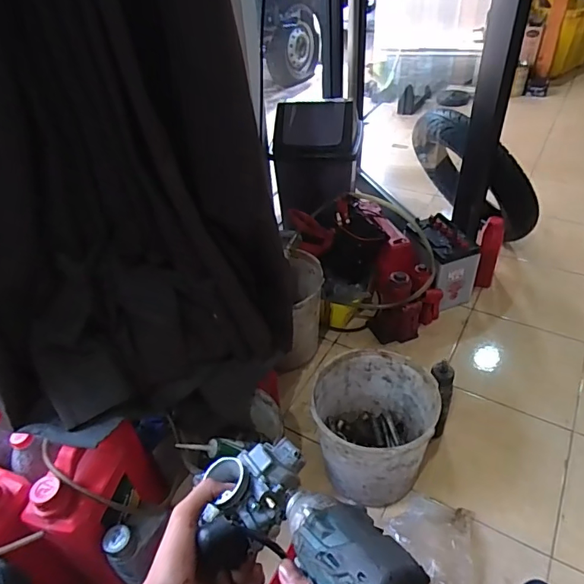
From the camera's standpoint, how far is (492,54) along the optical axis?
39.59 inches

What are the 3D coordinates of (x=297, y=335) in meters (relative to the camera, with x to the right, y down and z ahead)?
(0.012, 0.102, 1.083)

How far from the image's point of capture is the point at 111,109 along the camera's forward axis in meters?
0.642

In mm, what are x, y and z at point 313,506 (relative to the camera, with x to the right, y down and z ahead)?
(17, 171, 368)

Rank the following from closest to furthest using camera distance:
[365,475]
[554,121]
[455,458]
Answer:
[365,475], [455,458], [554,121]

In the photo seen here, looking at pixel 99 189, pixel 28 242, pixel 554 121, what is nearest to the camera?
pixel 28 242

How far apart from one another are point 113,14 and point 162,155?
0.596 feet

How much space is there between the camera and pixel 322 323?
1280 mm

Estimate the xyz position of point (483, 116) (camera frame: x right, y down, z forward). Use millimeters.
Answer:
(449, -410, 1080)

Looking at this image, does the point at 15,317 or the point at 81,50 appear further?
the point at 15,317

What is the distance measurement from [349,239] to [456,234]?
0.948 feet

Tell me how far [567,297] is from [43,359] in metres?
1.323

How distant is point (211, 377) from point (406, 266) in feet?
2.211

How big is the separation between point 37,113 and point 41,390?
418mm

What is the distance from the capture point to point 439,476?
0.968 metres

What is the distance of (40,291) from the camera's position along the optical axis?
2.283 ft

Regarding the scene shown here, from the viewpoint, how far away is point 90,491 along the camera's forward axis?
28.16 inches

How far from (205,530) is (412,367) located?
60.2 cm

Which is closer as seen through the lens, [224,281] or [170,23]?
[170,23]

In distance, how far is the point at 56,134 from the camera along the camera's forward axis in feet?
2.186

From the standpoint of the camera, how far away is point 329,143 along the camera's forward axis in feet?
4.134

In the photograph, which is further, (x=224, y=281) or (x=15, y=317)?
(x=224, y=281)

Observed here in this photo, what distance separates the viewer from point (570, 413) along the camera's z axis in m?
1.049
